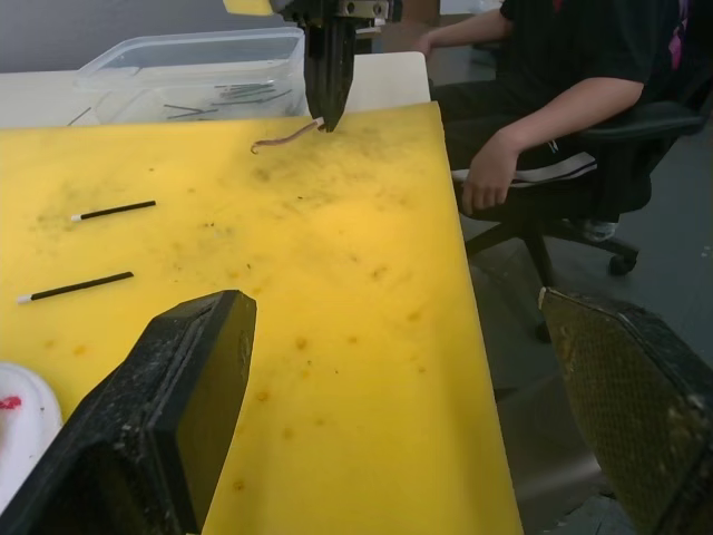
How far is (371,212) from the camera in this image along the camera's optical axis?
27.5 centimetres

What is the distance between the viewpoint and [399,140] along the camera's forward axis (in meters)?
0.337

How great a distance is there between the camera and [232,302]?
86 millimetres

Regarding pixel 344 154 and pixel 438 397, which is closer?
pixel 438 397

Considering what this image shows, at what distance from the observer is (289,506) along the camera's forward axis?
152 millimetres

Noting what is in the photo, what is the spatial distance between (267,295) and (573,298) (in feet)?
0.545

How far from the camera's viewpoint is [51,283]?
0.249 m

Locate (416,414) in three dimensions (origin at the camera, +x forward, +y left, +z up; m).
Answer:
(0.173, -0.025, -0.059)

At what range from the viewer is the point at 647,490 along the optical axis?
0.066 m

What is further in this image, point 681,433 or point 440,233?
point 440,233

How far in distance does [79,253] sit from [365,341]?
0.188 meters

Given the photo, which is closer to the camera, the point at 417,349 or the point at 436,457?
the point at 436,457

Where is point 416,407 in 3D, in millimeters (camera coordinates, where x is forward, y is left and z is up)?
(175, -26, -57)

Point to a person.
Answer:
(556,89)

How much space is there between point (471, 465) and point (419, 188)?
180 mm

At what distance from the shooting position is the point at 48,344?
214 mm

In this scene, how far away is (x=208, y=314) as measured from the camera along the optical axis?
7.9cm

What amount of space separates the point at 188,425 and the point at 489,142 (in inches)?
32.45
